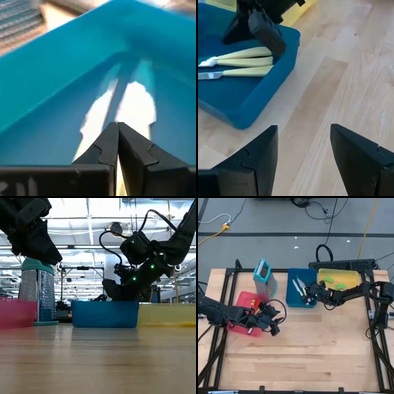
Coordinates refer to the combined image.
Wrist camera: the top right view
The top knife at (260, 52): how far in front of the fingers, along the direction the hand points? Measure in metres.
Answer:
Approx. 0.245 metres.
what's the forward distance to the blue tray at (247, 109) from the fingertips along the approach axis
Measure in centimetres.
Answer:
Looks like 12.7 centimetres.
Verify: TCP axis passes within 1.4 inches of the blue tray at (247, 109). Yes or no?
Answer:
no
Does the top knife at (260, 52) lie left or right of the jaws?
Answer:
For the top knife at (260, 52), it's left.
